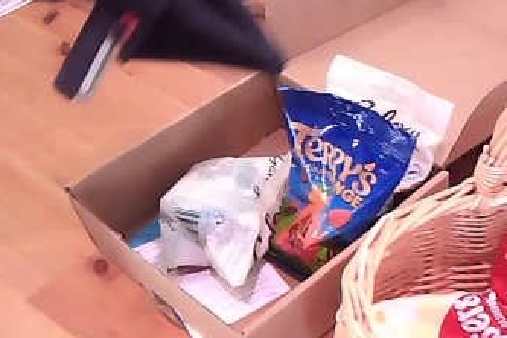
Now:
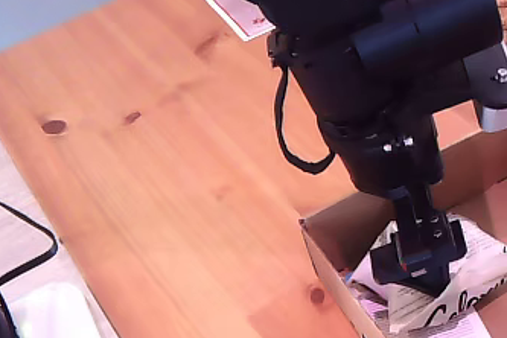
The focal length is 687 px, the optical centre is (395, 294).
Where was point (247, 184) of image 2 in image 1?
[4, 170]
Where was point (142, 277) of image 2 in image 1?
out of view
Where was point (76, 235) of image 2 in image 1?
out of view
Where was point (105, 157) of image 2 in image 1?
out of view
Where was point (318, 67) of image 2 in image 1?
moved
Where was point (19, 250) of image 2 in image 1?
out of view
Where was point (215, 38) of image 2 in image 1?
out of view
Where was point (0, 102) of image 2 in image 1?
out of view
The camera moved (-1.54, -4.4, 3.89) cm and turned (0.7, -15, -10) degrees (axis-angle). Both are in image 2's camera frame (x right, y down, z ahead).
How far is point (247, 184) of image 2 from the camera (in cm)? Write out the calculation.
Match in image 1: (4, 170)
Lens distortion: small
Without the rotation = (4, 170) rotated by (-0.7, 15, 10) degrees = (238, 146)
Disparity in y = 146 - 184 = -38 px
Pixels from centre = 146 - 294 = -148 px
Depth = (focal length * move down - pixels from centre * move ahead) / disparity = (687 * (-4.4) - (-148) * 3.89) / (-38) = (-3022.8 - (-575.72)) / (-38) = -2447.08 / (-38) = 64.4 cm
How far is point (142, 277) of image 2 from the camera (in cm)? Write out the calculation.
Match in image 1: out of view, so can't triangulate
Estimated depth: about 58.4 cm
